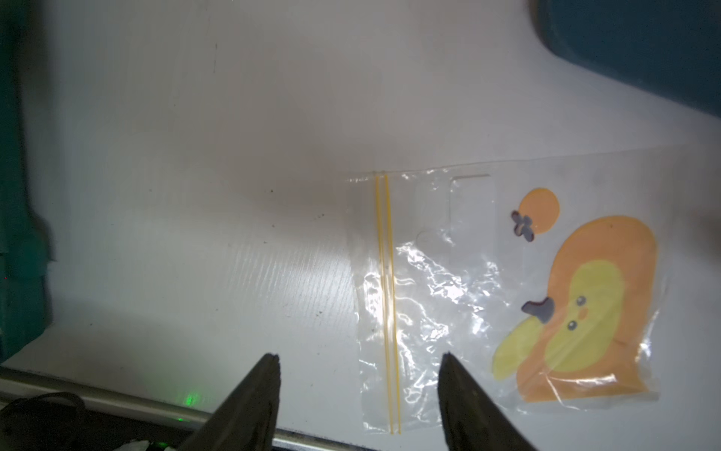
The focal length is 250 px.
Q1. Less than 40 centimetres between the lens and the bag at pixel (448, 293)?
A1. yes

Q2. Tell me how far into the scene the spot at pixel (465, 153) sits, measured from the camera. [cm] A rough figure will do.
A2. 16

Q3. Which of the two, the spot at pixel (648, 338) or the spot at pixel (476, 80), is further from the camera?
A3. spot at pixel (648, 338)

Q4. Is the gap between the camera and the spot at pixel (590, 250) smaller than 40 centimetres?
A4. yes

